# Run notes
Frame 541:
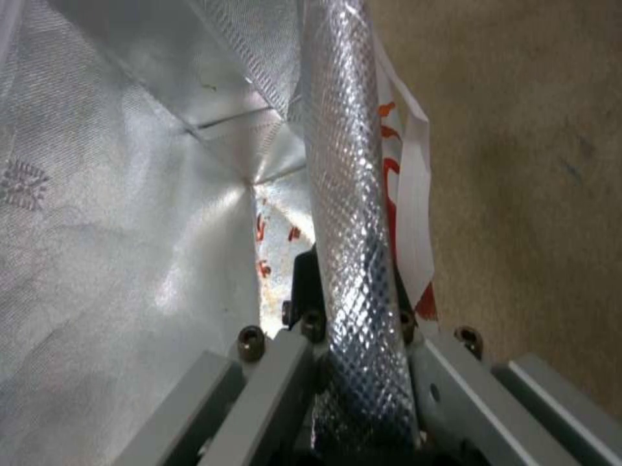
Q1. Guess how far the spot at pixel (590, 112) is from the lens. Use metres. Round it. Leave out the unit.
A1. 0.62

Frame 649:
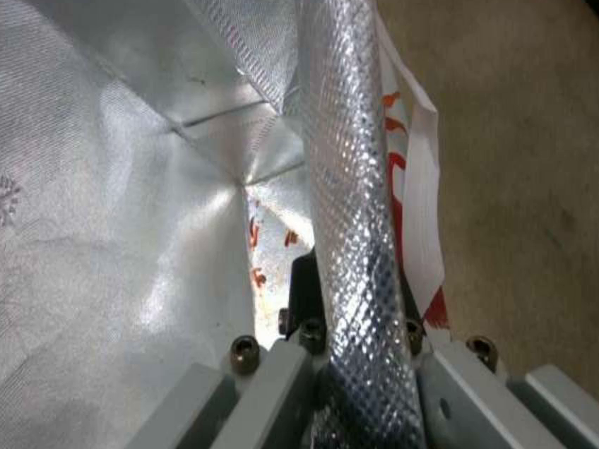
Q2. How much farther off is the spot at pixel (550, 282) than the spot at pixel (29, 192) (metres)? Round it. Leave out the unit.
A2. 0.47

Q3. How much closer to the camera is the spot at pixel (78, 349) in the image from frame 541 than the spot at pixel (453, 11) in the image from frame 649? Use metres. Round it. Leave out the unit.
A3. 0.81

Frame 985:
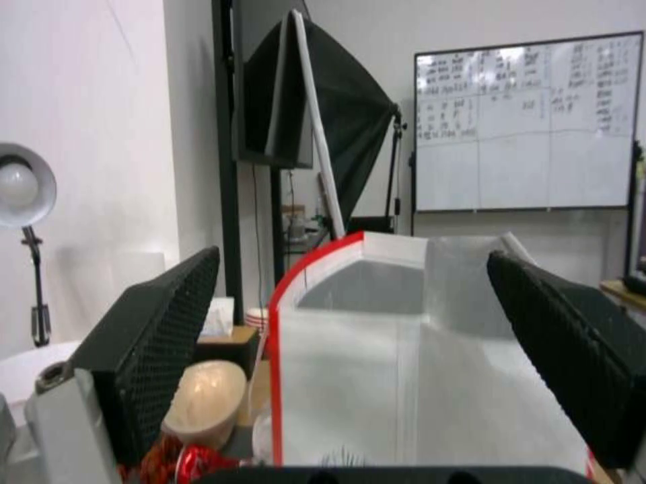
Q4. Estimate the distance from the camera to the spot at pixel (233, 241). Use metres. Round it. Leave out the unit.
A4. 0.96

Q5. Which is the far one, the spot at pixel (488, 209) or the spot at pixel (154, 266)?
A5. spot at pixel (488, 209)

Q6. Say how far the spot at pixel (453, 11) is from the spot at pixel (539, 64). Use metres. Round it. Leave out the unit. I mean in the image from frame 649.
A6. 0.27

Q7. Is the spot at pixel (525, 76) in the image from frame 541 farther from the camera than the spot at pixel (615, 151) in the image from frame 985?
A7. no

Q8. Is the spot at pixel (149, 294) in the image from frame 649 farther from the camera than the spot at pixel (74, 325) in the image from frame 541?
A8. yes

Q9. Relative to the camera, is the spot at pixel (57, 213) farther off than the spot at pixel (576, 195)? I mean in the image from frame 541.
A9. no

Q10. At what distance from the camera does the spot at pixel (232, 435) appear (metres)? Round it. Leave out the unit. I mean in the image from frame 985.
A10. 0.59

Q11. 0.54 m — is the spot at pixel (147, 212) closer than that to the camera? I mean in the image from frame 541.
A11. yes

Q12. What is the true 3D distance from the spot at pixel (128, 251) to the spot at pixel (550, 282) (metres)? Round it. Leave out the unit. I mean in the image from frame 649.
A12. 0.77

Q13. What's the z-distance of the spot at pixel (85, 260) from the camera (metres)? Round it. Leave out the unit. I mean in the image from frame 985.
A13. 0.87

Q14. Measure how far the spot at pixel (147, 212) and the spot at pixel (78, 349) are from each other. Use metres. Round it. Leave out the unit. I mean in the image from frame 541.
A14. 0.09

